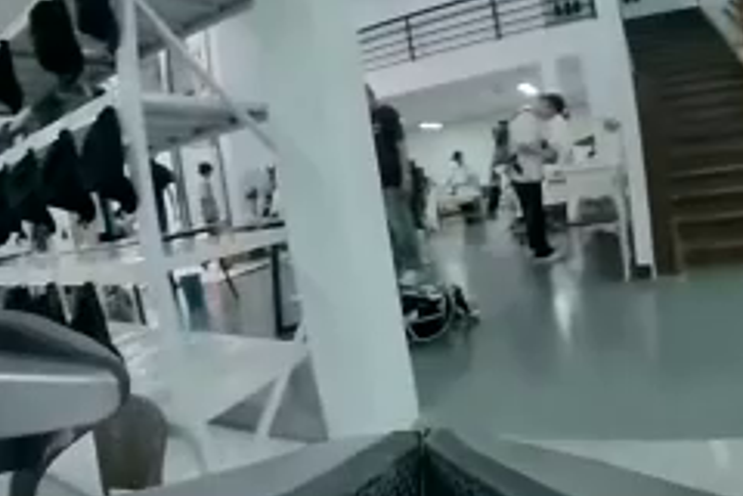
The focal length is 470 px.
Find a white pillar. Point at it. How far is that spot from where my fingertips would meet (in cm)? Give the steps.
Where the fingertips would meet: pixel (404, 416), depth: about 10.7 cm
White pillar: pixel (301, 10), depth: about 132.0 cm
Ahead = object depth - fingertip depth = 132.0 - 10.7 = 121.3 cm
Right of the fingertips: about -38.6 cm
Down from the fingertips: about -60.6 cm
Total distance = sqrt(ahead^2 + right^2 + down^2) = sqrt(121.3^2 + (-38.6)^2 + (-60.6)^2) = 141.0 cm
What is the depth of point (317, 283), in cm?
138.6
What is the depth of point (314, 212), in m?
1.365
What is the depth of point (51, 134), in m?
1.131
